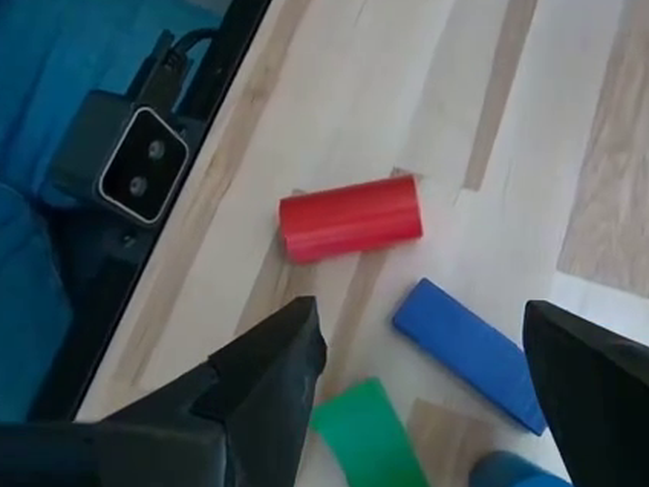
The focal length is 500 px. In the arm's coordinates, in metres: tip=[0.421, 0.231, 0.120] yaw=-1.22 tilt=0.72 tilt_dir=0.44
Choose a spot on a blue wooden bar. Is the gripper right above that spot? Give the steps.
Blue wooden bar: at (470, 352)
Spot straight below the gripper: (424, 368)
Gap right in the image ≈ 0.019 m
Gap up in the image ≈ 0.005 m
Image right, in the arm's axes = (cos(yaw), sin(yaw)) = (cos(-1.22), sin(-1.22)) = (0.344, -0.939)
Image up, in the arm's axes = (-sin(yaw), cos(yaw)) = (0.939, 0.344)
Move = gap right * image right + gap up * image up = 0.019 * (0.344, -0.939) + 0.005 * (0.939, 0.344) = (0.011, -0.016) m
Target = tip + move = (0.421, 0.231) + (0.011, -0.016) = (0.432, 0.215) m
Distance to move = sqrt(0.011^2 + (-0.016)^2) = 0.019 m
Lined up (within 0.02 m)? 0.019 < 0.02, so yes
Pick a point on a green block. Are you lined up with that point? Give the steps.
Green block: at (374, 437)
Spot straight below the gripper: (424, 368)
Gap right in the image ≈ -0.021 m
Gap up in the image ≈ -0.028 m
Image right, in the arm's axes = (cos(yaw), sin(yaw)) = (cos(-1.22), sin(-1.22)) = (0.344, -0.939)
Image up, in the arm's axes = (-sin(yaw), cos(yaw)) = (0.939, 0.344)
Move = gap right * image right + gap up * image up = -0.021 * (0.344, -0.939) + (-0.028) * (0.939, 0.344) = (-0.034, 0.010) m
Target = tip + move = (0.421, 0.231) + (-0.034, 0.010) = (0.387, 0.241) m
Distance to move = sqrt((-0.034)^2 + 0.010^2) = 0.035 m
Lined up (within 0.02 m)? 0.035 >= 0.02, so no
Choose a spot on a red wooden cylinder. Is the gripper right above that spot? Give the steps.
Red wooden cylinder: at (351, 218)
Spot straight below the gripper: (424, 368)
Gap right in the image ≈ -0.029 m
Gap up in the image ≈ 0.060 m
Image right, in the arm's axes = (cos(yaw), sin(yaw)) = (cos(-1.22), sin(-1.22)) = (0.344, -0.939)
Image up, in the arm's axes = (-sin(yaw), cos(yaw)) = (0.939, 0.344)
Move = gap right * image right + gap up * image up = -0.029 * (0.344, -0.939) + 0.060 * (0.939, 0.344) = (0.046, 0.048) m
Target = tip + move = (0.421, 0.231) + (0.046, 0.048) = (0.467, 0.279) m
Distance to move = sqrt(0.046^2 + 0.048^2) = 0.066 m
Lined up (within 0.02 m)? 0.066 >= 0.02, so no
